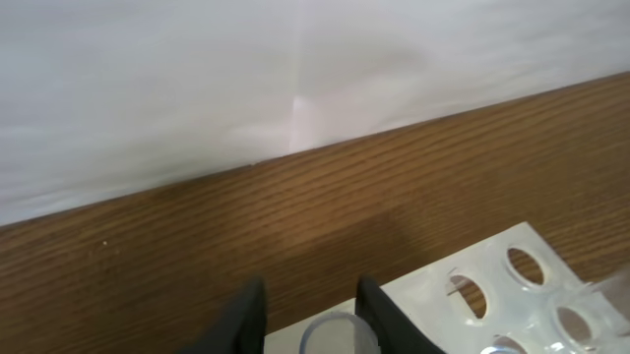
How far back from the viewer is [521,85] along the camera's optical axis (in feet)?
1.096

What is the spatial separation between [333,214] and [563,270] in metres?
0.167

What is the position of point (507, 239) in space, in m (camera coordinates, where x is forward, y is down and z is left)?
(0.237, 0.046, -0.150)

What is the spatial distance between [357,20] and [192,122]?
0.128 m

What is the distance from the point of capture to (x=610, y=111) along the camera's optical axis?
0.344m

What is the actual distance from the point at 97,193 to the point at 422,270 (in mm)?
238

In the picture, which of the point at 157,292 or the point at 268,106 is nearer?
the point at 157,292

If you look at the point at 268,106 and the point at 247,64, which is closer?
the point at 247,64

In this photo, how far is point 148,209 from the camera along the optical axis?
9.19 inches

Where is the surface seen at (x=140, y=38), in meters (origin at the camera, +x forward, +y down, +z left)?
(0.166, -0.073, 0.088)

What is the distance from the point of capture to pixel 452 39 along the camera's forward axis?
251 millimetres

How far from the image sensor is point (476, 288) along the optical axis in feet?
0.694

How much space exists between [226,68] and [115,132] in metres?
0.081

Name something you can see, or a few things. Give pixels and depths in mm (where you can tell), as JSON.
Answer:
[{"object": "clear test tube", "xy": [334, 337]}, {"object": "white wall", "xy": [296, 79], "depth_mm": 222}]

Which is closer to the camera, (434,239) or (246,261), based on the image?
(246,261)

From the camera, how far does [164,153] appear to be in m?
0.226

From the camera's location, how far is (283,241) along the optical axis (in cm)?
22.3

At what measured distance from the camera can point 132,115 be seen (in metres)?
0.195
